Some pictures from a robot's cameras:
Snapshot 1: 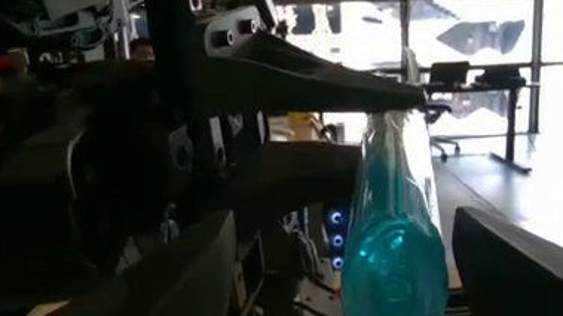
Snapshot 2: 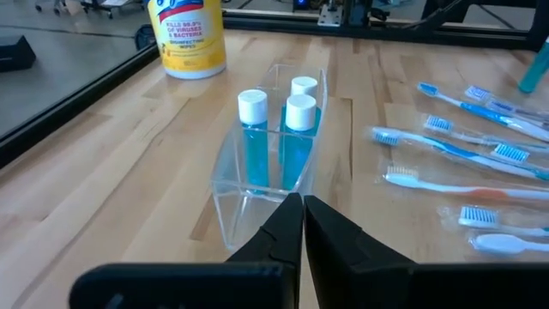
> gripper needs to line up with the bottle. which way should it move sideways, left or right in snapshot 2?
Left
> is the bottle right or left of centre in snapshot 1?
Right
